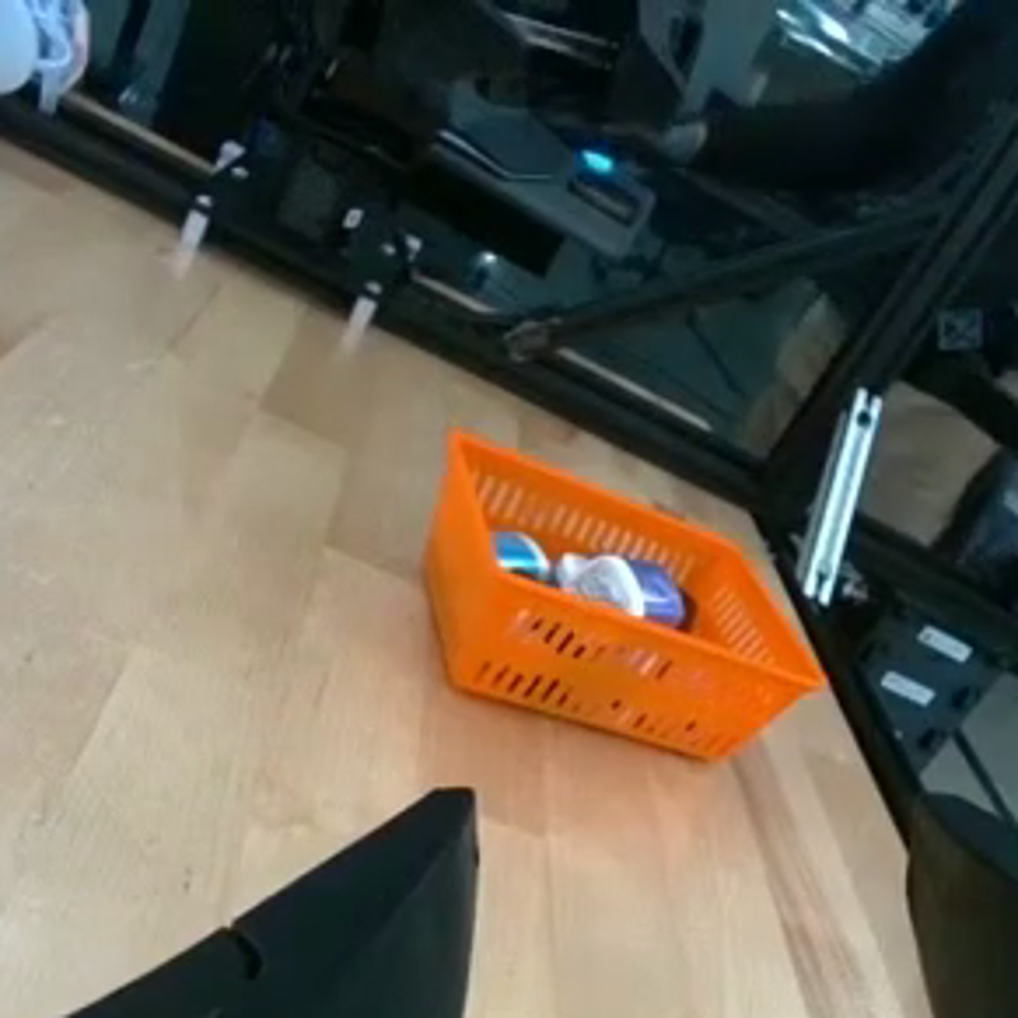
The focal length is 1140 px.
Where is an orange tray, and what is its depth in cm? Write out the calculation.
Position in the image: (554, 652)
Endpoints: (428, 547), (804, 691)
Apparent span = sqrt((804 - 428)^2 + (691 - 547)^2) = 403 px
Real span ≈ 16.1 cm
Distance = focal length * real span / apparent span = 1140 * 16.1 / 403 = 45.5 cm
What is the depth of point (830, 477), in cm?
74.8
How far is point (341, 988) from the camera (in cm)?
6.7
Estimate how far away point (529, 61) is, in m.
0.54
